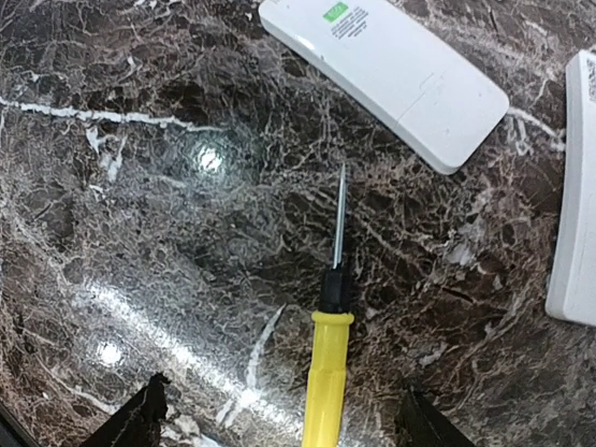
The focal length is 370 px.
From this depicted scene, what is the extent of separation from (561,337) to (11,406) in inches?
13.65

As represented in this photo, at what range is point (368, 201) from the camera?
0.17 m

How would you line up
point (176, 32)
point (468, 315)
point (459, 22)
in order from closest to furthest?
point (468, 315) → point (459, 22) → point (176, 32)

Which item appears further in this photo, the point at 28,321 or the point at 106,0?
the point at 106,0

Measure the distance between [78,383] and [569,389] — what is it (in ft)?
0.91

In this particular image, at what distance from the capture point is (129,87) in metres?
0.20

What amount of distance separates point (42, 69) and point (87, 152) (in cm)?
10.0

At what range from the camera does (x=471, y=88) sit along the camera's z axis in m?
0.16

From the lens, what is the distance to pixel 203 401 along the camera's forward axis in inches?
6.67

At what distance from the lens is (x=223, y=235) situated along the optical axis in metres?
0.18

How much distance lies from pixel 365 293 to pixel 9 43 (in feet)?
1.16

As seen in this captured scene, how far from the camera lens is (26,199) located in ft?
0.66

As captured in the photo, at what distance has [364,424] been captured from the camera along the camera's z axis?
159 millimetres

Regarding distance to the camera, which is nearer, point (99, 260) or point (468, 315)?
point (468, 315)

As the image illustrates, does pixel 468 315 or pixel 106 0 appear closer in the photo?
pixel 468 315

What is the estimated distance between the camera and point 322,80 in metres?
0.19

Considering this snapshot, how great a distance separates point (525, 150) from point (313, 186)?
0.12 meters

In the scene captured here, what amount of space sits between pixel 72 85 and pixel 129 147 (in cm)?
7.9

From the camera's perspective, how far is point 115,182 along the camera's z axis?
193 mm

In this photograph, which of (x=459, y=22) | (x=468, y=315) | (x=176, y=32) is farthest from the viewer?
(x=176, y=32)

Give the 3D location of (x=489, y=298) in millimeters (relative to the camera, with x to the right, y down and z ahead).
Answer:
(94, 36, 161)

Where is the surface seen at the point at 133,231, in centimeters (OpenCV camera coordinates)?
(-8.9, 0.4, 18.7)

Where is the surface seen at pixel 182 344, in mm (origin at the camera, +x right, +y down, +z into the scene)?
(-59, 62, 175)
